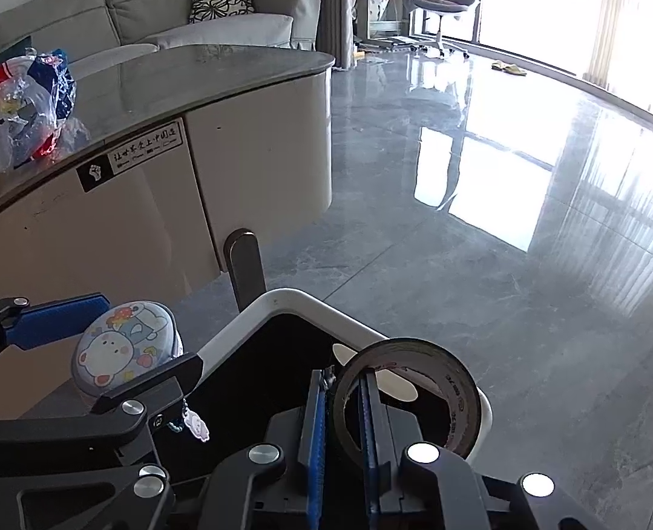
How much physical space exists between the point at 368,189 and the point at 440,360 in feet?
3.058

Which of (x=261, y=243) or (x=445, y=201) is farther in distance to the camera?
(x=445, y=201)

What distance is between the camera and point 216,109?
37.6cm

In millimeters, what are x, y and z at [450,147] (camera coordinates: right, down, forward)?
(445, -435, 1257)

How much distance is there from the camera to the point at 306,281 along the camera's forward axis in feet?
2.443

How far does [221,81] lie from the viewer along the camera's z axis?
40.2 cm

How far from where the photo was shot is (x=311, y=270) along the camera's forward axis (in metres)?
0.769

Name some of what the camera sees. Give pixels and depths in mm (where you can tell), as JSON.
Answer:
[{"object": "sofa", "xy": [133, 23], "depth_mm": 1567}, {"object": "tape roll", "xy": [405, 392]}]

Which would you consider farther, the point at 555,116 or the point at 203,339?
the point at 555,116

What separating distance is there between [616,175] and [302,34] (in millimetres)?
1760

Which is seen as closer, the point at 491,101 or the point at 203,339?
the point at 203,339

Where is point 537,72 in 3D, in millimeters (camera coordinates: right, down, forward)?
(1911, -1830, 2706)

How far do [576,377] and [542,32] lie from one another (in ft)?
11.524

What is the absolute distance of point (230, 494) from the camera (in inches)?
2.40

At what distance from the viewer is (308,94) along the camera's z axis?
458 mm

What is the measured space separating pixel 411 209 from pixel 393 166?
24.6 cm

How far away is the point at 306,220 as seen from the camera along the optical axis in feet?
1.919

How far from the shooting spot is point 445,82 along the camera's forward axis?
2017 mm
